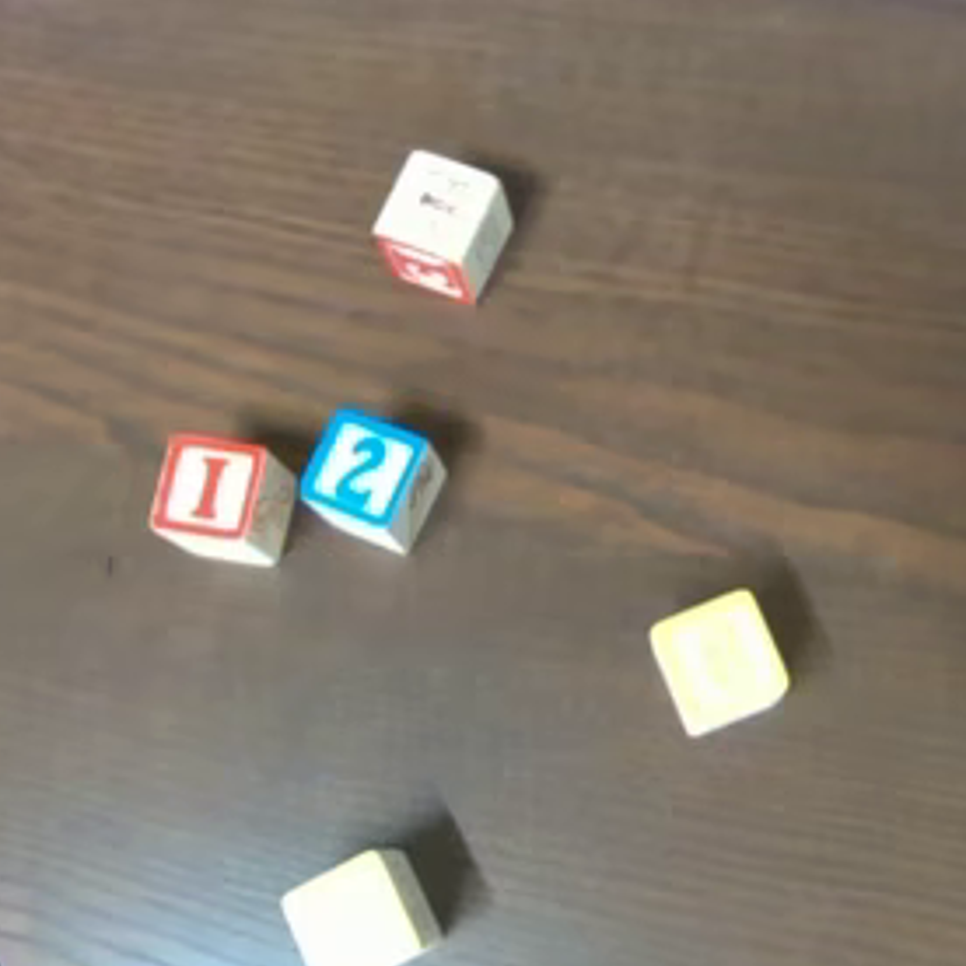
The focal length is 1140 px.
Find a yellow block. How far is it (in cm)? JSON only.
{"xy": [719, 659], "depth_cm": 30.5}
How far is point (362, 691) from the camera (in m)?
0.346
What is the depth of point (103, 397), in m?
0.377
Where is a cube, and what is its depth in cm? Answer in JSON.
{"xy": [446, 218], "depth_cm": 34.0}
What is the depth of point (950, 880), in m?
0.315
